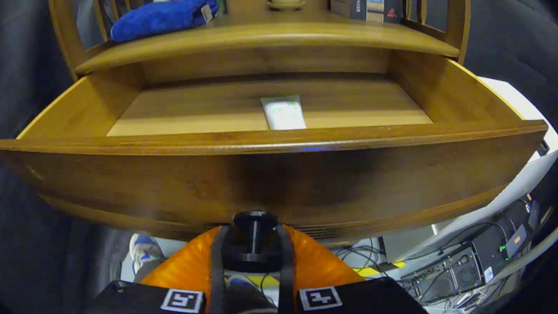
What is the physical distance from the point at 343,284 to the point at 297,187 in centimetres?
6.2

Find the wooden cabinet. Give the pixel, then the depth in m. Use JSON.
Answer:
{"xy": [257, 44], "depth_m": 0.227}

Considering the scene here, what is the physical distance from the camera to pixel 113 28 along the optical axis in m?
0.27

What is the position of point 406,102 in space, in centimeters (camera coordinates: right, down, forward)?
(20.9, -9.4, 32.7)

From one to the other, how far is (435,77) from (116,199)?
40.2cm

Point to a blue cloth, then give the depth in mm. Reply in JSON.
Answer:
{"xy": [162, 17], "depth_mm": 269}

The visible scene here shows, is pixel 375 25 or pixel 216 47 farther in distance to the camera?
pixel 375 25

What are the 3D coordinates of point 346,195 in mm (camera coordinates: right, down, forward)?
(38, 25, 127)

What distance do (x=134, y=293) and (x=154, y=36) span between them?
1.269ft

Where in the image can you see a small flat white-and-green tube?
(283, 112)

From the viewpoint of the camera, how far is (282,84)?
36.9cm

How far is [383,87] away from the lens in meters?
0.36

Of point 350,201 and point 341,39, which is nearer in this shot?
point 350,201

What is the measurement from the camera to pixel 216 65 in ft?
1.25

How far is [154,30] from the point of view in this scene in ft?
0.92

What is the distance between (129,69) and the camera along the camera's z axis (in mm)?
326

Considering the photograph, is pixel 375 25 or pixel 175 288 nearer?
pixel 175 288

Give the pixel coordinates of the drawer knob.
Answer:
[254,237]

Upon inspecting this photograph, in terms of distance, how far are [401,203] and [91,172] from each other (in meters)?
0.20

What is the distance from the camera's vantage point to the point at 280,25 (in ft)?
0.87

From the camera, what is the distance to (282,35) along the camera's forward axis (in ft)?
0.73
